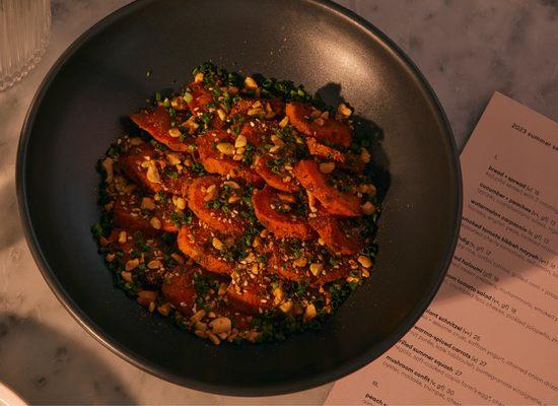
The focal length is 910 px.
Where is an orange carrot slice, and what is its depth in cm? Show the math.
Pixel: (326, 191)
Opposite edges: (295, 165), (357, 216)
Size in pixels = √((357 − 295)² + (216 − 165)²) = 80 px
Actual size ≈ 4.1 cm
Depth = focal length × actual size / size in pixels = 910 × 4.1 / 80 = 46.6 cm
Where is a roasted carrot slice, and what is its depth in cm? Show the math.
Pixel: (306, 264)
Opposite edges: (271, 257), (349, 272)
Size in pixels = √((349 − 271)² + (272 − 257)²) = 79 px
Actual size ≈ 4.1 cm
Depth = focal length × actual size / size in pixels = 910 × 4.1 / 79 = 47.2 cm
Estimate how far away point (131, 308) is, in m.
0.47
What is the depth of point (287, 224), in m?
0.47
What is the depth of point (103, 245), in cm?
47.9
